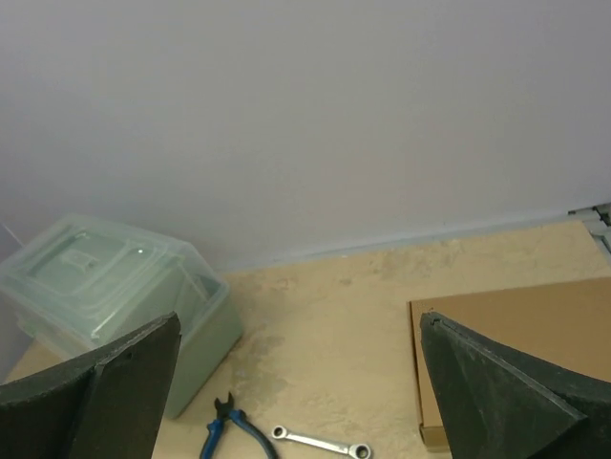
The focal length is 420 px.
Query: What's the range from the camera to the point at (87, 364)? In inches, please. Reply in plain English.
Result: Looks like 3.6 inches.
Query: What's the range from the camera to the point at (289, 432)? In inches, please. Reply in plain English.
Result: Looks like 21.9 inches.
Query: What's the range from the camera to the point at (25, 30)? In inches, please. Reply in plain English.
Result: Looks like 25.0 inches.
